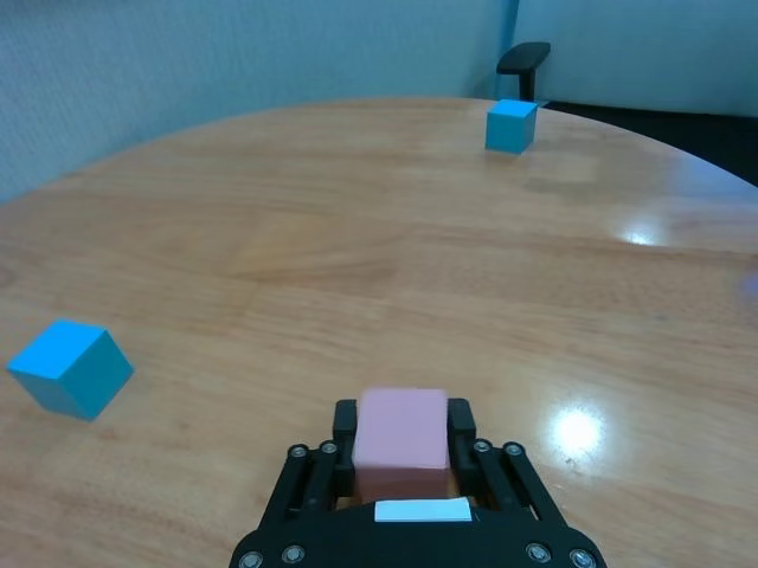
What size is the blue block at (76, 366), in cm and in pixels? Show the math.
Physical span ≈ 4.3 cm
Edge pixels: (38, 402), (110, 336)
Span in pixels = √((110 − 38)² + (402 − 336)²) = 98 px
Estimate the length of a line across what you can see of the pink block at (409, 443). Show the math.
Physical span ≈ 2.9 cm
Edge pixels: (354, 445), (446, 443)
Span in pixels = √((446 − 354)² + (445 − 443)²) = 92 px
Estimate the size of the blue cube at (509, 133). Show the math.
Physical span ≈ 4.0 cm
Edge pixels: (507, 152), (513, 100)
Span in pixels = √((513 − 507)² + (152 − 100)²) = 52 px
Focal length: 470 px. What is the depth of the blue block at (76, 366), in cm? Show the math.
Depth = focal length × physical span / span in pixels = 470 × 4.3 / 98 = 20.6 cm
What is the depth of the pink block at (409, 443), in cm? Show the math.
Depth = focal length × physical span / span in pixels = 470 × 2.9 / 92 = 14.8 cm
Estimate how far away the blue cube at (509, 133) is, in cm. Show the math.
Depth = focal length × physical span / span in pixels = 470 × 4.0 / 52 = 36.2 cm
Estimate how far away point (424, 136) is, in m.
0.403
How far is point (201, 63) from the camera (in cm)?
50.8
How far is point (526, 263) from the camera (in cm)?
26.2
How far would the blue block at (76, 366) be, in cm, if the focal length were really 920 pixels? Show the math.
Depth = focal length × physical span / span in pixels = 920 × 4.3 / 98 = 40.4 cm
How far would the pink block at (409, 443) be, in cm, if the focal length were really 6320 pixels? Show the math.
Depth = focal length × physical span / span in pixels = 6320 × 2.9 / 92 = 199.2 cm
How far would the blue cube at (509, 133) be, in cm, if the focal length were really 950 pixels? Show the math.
Depth = focal length × physical span / span in pixels = 950 × 4.0 / 52 = 73.1 cm
